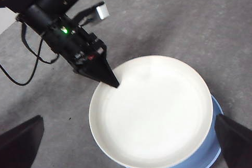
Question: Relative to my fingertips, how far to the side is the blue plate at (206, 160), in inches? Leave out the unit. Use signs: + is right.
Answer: 4.8

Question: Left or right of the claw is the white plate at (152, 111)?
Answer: right

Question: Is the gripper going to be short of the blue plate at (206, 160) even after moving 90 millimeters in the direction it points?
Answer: Yes

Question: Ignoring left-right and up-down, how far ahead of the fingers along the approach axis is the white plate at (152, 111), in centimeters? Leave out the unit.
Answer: 23.2

